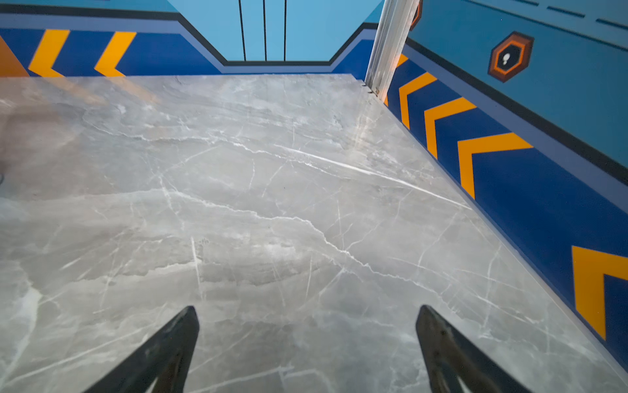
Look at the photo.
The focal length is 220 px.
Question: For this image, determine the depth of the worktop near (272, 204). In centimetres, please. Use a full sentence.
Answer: From the viewpoint of this photo, the worktop near (272, 204) is 21.6 cm away.

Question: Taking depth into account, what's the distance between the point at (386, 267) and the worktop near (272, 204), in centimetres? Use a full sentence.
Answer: distance from the point at (386, 267) to the worktop near (272, 204) is roughly 11.6 cm

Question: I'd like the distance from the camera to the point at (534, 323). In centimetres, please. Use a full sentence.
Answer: Seen from the camera, the point at (534, 323) lies at a depth of 16.8 cm.

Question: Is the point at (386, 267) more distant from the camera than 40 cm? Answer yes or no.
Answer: No

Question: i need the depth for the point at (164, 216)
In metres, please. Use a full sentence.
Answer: The point at (164, 216) appears at a camera distance of 0.195 m.

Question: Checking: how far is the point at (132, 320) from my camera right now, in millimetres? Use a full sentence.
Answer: The point at (132, 320) lies at roughly 144 mm from the camera.

